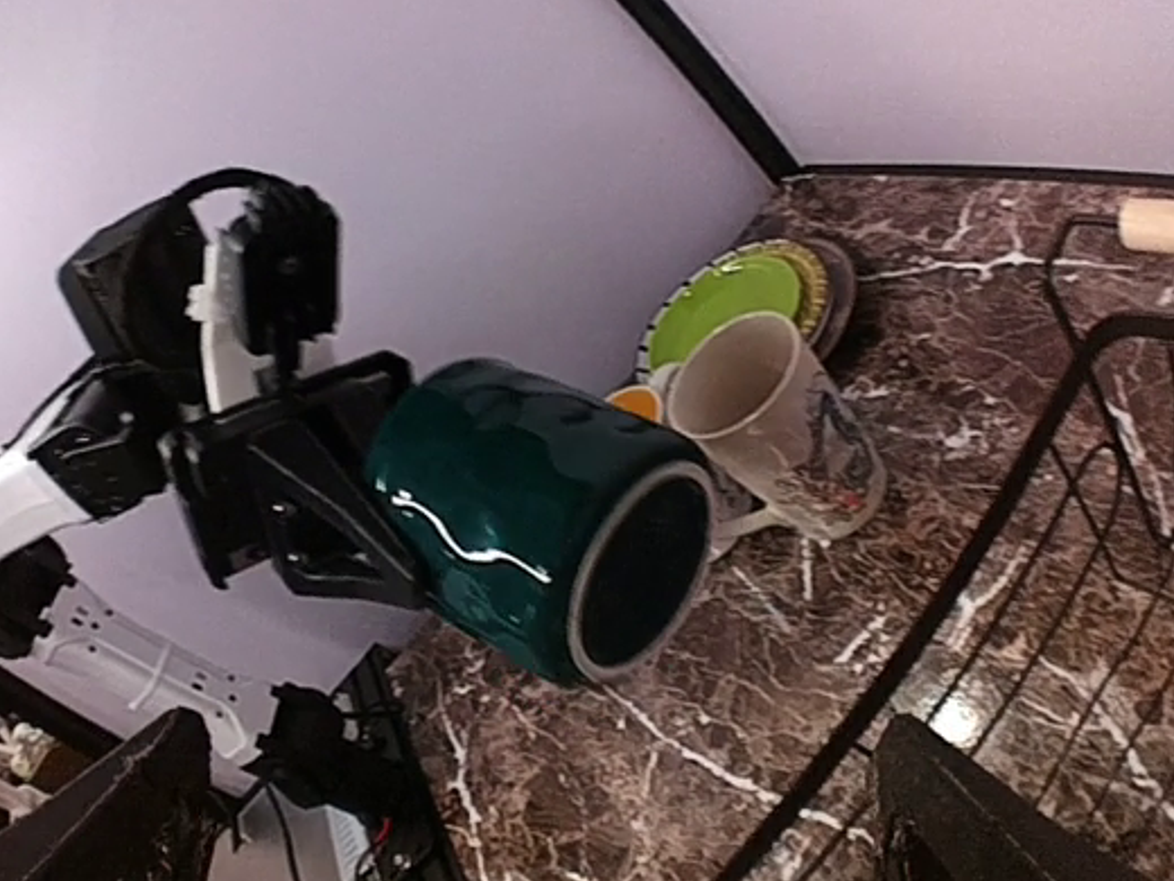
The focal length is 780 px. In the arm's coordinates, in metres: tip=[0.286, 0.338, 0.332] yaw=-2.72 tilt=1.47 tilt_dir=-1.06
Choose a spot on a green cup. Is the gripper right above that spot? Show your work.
Green cup: at (552, 511)
Spot straight below the gripper: below the image
Error right in the image ≈ -0.026 m
Error up in the image ≈ 0.094 m
Image right, in the arm's axes = (cos(yaw), sin(yaw)) = (cos(-2.72), sin(-2.72)) = (-0.912, -0.409)
Image up, in the arm's axes = (-sin(yaw), cos(yaw)) = (0.409, -0.912)
Move = error right × image right + error up × image up = -0.026 × (-0.912, -0.409) + 0.094 × (0.409, -0.912) = (0.062, -0.075) m
Target = tip + move = (0.286, 0.338) + (0.062, -0.075) = (0.348, 0.263) m
Length of the move = √(0.062² + (-0.075)²) = 0.097 m
Lined up (within 0.02 m)? 0.097 ≥ 0.02, so no
